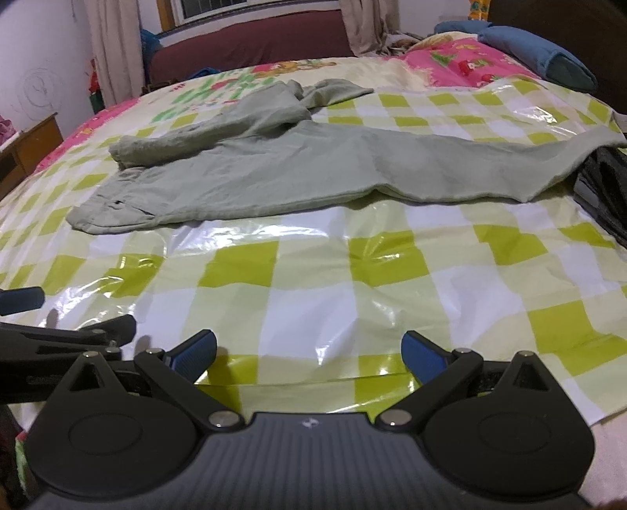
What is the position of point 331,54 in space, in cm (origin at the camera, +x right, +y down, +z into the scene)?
(17.2, -144.3, 162.5)

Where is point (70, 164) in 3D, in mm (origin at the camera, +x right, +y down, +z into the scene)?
(-521, -221, 460)

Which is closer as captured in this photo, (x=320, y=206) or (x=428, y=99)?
(x=320, y=206)

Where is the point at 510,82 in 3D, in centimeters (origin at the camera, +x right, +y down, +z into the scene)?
(46.1, -41.1, 43.9)

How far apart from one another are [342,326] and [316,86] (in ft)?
1.90

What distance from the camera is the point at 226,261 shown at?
0.23m

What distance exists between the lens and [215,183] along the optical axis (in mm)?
312

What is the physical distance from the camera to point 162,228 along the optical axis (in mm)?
267

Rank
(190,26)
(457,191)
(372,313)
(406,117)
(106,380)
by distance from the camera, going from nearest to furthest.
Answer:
(106,380)
(372,313)
(457,191)
(406,117)
(190,26)

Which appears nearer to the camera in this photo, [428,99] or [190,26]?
[428,99]

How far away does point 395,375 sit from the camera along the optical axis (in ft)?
0.48

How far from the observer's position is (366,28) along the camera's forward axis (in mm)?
1467

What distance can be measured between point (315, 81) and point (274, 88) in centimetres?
21.1

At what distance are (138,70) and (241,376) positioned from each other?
247.6 centimetres

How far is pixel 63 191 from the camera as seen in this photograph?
38.4 centimetres

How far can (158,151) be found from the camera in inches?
14.74

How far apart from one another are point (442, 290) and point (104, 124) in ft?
3.78

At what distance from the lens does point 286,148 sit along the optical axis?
355mm

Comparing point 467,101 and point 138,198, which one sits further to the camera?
point 467,101

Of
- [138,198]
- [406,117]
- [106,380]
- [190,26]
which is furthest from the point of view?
[190,26]

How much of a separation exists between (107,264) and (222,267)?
129 millimetres

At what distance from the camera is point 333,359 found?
15.6 cm

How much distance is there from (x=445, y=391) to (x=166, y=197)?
0.33 metres
